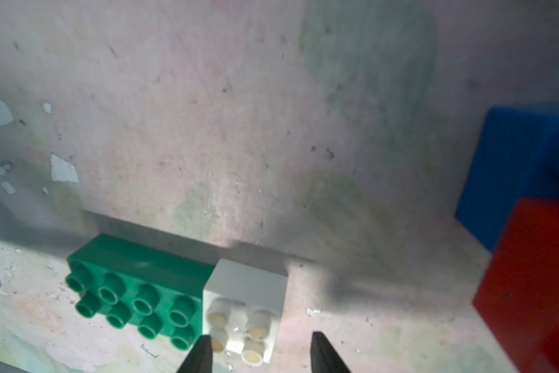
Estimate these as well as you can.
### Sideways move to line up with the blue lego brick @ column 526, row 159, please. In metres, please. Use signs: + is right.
+0.060

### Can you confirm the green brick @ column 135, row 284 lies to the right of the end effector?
no

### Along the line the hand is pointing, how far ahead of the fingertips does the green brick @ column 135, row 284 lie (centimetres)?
1.1

